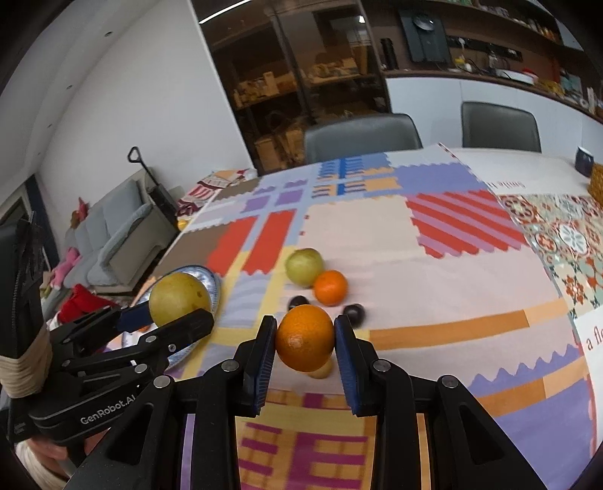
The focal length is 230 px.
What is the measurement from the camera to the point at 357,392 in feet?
0.22

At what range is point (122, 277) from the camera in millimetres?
1475

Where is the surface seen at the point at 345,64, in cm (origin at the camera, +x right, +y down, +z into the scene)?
(22.2, -107.9, 93.0)

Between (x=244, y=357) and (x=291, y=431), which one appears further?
(x=291, y=431)

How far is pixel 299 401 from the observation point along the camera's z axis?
0.20 meters

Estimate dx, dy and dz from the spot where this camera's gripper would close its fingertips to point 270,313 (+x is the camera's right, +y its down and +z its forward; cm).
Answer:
(-4.5, 3.2, 16.1)

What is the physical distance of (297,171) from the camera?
64.2cm

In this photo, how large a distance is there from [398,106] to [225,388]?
1213mm

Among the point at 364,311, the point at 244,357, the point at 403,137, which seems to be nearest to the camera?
the point at 244,357

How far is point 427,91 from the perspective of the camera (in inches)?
30.38

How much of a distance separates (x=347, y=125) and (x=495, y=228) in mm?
544

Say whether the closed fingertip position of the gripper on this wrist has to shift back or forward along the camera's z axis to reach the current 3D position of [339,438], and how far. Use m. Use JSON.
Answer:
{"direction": "forward", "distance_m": 0.031}

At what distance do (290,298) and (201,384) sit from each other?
237 millimetres

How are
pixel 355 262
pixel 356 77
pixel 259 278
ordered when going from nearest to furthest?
pixel 355 262
pixel 259 278
pixel 356 77

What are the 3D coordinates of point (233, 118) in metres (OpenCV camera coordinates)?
(-0.415, -0.816, 1.117)

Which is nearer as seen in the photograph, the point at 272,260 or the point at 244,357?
the point at 244,357

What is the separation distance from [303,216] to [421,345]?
319 millimetres

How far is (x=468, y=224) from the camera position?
301 millimetres

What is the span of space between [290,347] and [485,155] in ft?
2.37

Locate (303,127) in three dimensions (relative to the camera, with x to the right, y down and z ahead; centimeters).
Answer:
(-1.2, -79.8, 124.1)

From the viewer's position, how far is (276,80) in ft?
3.37

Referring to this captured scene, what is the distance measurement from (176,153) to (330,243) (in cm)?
189.3

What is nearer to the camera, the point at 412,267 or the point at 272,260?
the point at 412,267

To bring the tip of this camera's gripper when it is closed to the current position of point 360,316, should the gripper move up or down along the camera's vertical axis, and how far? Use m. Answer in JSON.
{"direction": "down", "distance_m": 0.021}

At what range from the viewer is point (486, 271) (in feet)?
0.77

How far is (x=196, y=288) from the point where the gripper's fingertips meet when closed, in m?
0.08

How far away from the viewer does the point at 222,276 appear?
0.38m
